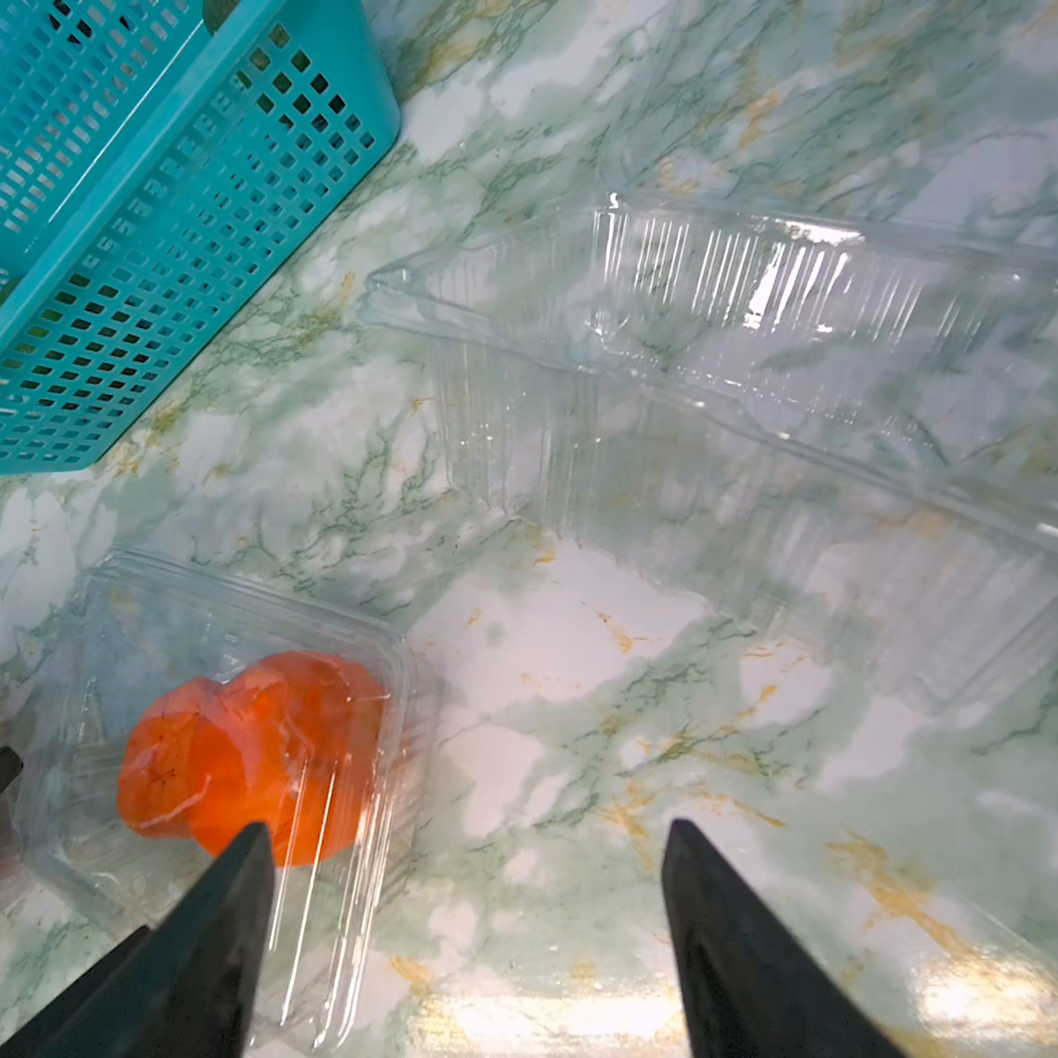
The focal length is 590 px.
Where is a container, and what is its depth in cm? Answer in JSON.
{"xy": [897, 435], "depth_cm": 19.2}
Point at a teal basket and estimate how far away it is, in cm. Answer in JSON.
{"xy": [80, 167], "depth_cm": 41.6}
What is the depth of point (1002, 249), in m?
0.189
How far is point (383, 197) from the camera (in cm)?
30.1
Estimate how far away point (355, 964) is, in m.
0.240
